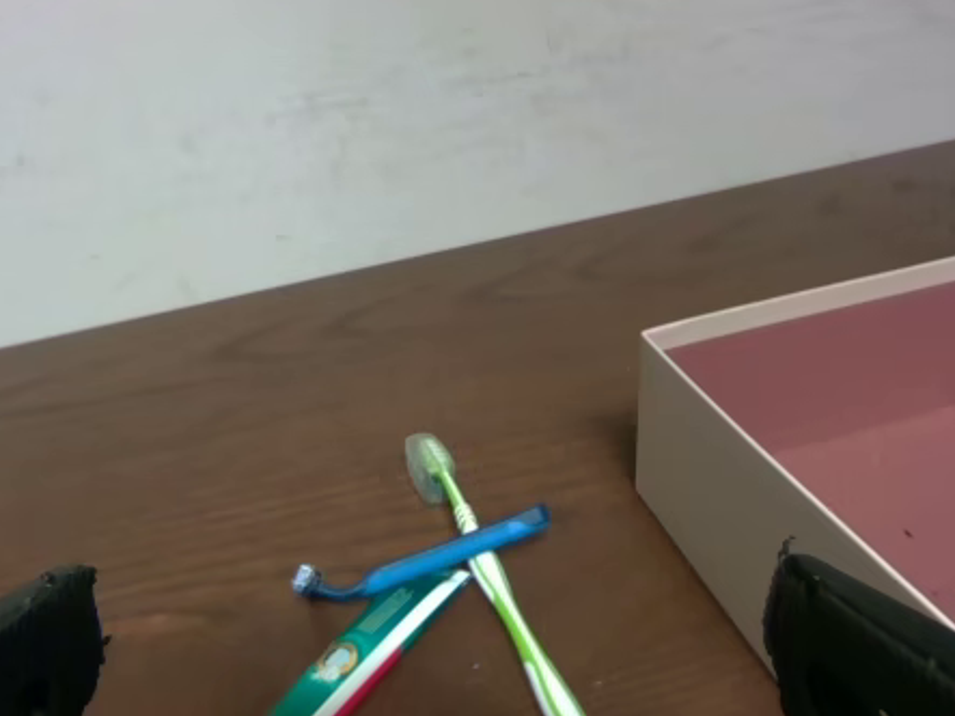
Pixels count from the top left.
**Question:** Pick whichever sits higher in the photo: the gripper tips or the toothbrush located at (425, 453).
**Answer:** the toothbrush located at (425, 453)

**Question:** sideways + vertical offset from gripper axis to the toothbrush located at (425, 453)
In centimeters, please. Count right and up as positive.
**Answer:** [0.3, -14.0]

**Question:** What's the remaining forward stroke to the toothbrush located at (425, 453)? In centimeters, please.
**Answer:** 23.7

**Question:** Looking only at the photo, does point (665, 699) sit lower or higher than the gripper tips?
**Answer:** lower

